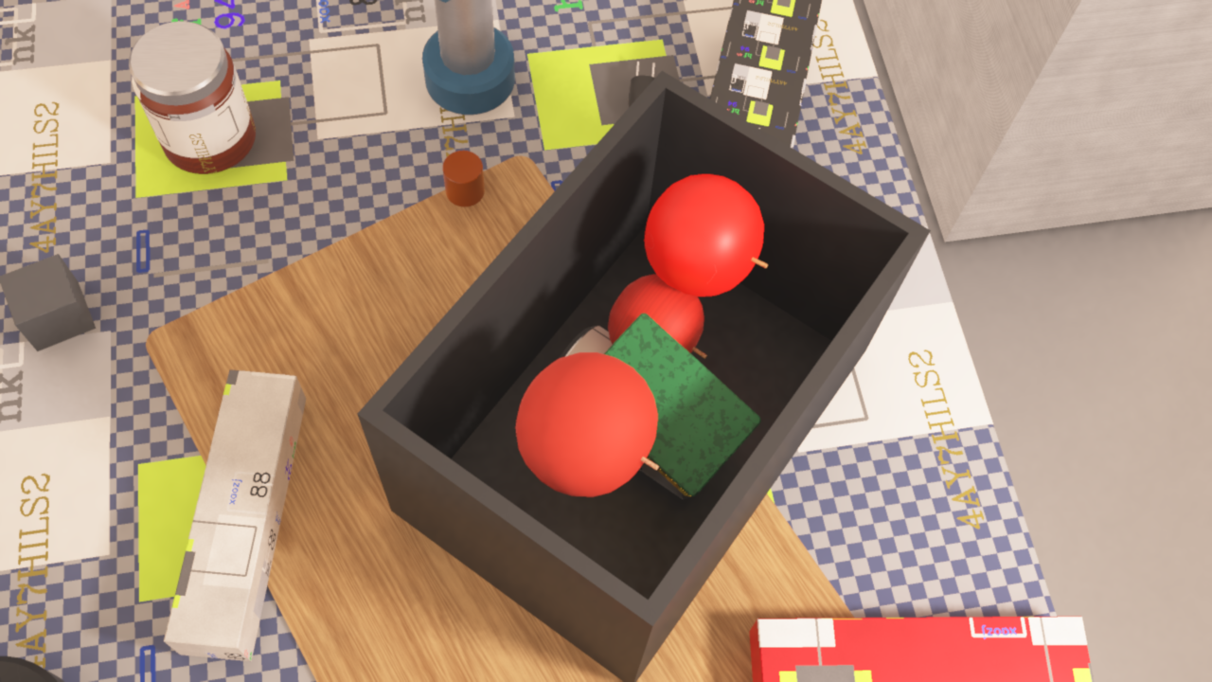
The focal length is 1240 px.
Does the cube near (46,302) lie beyond 200 cm of the camera?
Answer:
no
i need the depth for the jar near (192,97)
Answer:
87.0 cm
Estimate depth: the box near (237,517).
Answer:
79.0 cm
Estimate depth: point (238,533).
Answer:
78.5 cm
How far does the camera sit from point (580,565)?
Answer:
65.3 cm
Guess how far point (215,489) is from the lens.
Answer:
79.8 cm
